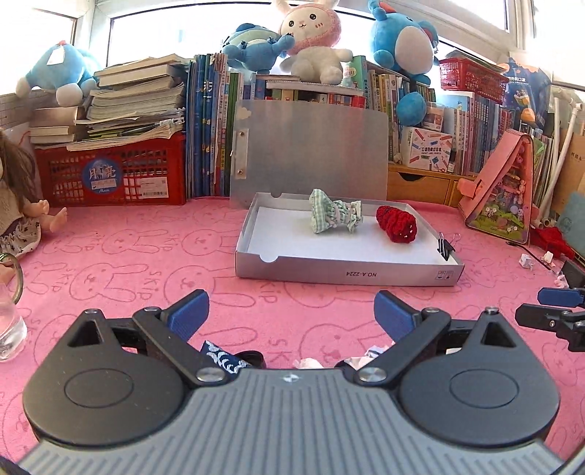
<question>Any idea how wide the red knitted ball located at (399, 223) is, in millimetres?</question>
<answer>52 mm</answer>
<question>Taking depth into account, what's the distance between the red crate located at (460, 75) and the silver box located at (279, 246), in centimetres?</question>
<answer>66.2 cm</answer>
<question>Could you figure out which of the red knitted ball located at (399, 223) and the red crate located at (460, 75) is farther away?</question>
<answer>the red crate</answer>
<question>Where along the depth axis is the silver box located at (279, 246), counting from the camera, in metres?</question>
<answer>0.393 m</answer>
